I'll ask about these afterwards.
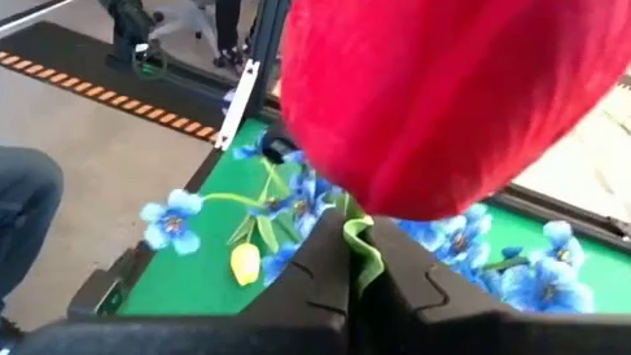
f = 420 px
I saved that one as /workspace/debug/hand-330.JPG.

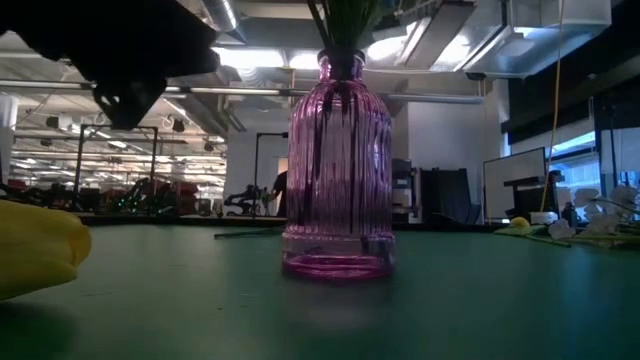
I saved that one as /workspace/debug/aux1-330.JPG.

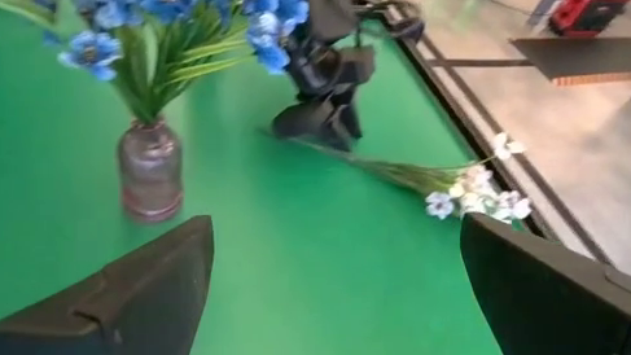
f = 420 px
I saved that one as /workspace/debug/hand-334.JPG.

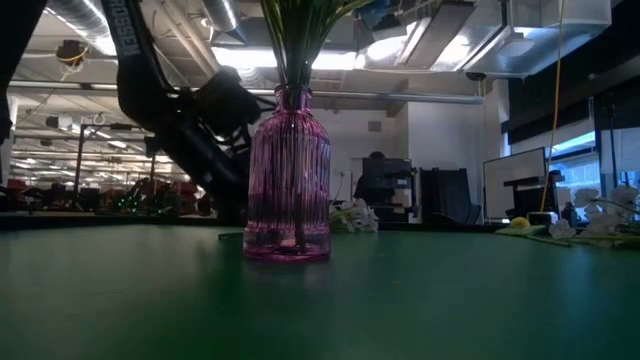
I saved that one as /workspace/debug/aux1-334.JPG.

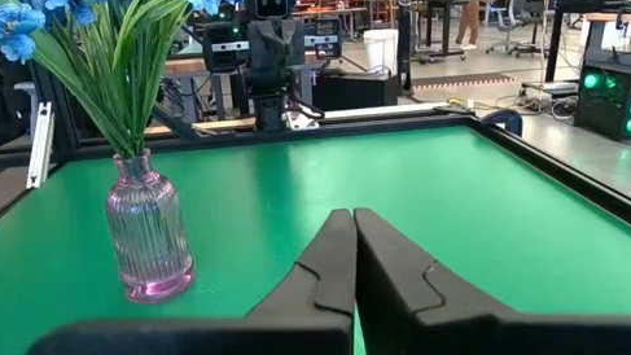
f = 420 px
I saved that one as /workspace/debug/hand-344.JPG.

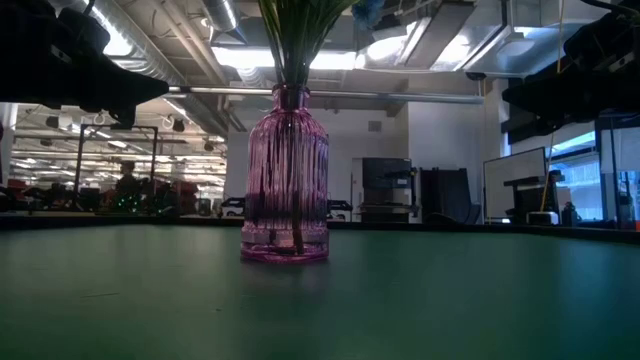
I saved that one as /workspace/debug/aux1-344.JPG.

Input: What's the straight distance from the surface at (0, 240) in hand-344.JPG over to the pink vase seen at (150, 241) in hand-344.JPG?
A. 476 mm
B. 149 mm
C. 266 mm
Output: C. 266 mm
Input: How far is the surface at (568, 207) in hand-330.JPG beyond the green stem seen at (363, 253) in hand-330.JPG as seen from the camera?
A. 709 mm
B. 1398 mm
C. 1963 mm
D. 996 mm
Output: A. 709 mm
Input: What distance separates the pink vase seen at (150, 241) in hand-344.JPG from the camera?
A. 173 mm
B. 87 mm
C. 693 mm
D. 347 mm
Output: D. 347 mm
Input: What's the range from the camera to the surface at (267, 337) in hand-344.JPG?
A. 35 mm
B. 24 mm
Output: A. 35 mm
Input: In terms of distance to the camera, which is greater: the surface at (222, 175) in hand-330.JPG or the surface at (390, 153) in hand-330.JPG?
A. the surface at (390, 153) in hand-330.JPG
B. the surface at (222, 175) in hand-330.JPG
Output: B. the surface at (222, 175) in hand-330.JPG
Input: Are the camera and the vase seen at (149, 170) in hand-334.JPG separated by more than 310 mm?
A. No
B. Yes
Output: B. Yes
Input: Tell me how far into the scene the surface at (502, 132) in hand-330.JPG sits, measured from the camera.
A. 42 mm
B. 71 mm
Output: B. 71 mm
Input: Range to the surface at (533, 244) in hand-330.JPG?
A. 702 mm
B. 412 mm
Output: A. 702 mm
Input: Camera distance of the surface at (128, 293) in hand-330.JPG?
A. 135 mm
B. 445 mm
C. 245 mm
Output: B. 445 mm
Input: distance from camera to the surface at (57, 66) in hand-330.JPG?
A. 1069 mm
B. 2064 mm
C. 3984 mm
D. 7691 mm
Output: B. 2064 mm
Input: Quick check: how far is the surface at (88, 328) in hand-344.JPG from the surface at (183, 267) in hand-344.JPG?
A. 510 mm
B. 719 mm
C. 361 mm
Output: C. 361 mm
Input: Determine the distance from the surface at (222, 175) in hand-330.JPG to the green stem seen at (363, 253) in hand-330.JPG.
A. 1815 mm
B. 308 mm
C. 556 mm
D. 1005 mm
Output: C. 556 mm
